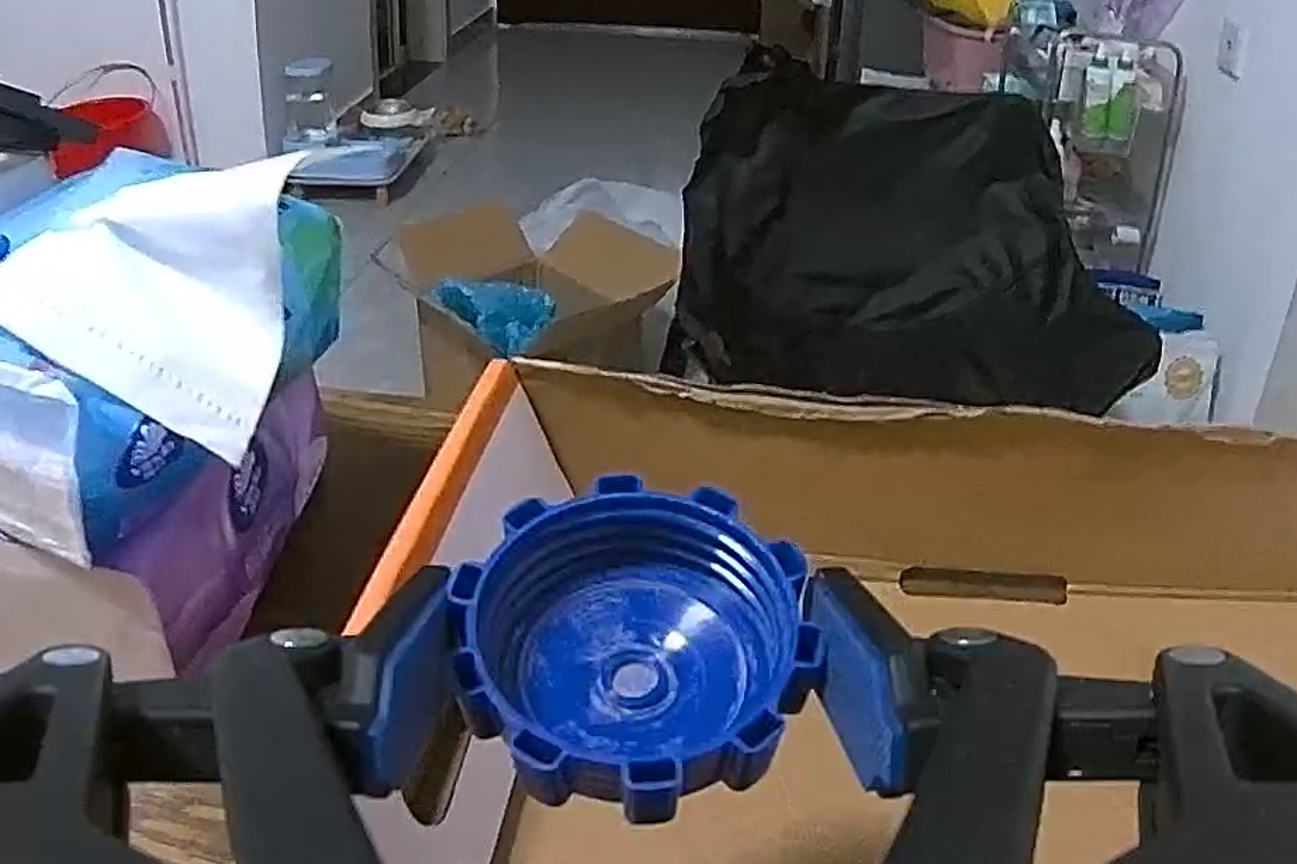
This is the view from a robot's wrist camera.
Prompt: Which statement about distance from the camera is false: the blue cap near (628, 655) is nearer or the tissue pack near (79, 353) is nearer?
Response: the tissue pack is nearer

Prompt: With y measured upward from the image's bottom edge, is the y of the tissue pack near (79, 353) greater than the y of the blue cap near (628, 655)?
Response: yes

Prompt: If a divider were set up midway between the blue cap near (628, 655) and the tissue pack near (79, 353), which compartment would the blue cap near (628, 655) end up in, from the camera's view: right or left?
Response: right

Prompt: Using top-left origin pixel coordinates, which of the tissue pack near (79, 353) or the blue cap near (628, 655) has the maximum vertical coordinate?
Response: the blue cap

Prompt: Is `depth(the tissue pack near (79, 353)) - depth(the blue cap near (628, 655))` negative or positive?
Response: positive

Prompt: To push the cardboard box near (981, 505) aside, should the gripper travel along the right or left part of the frame?
Response: right

